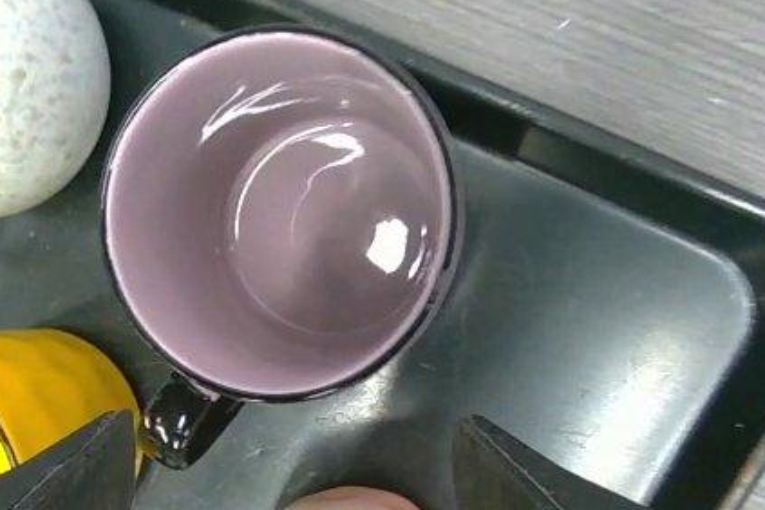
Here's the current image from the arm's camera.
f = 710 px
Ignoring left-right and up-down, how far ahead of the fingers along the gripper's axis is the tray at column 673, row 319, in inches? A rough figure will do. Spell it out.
three inches

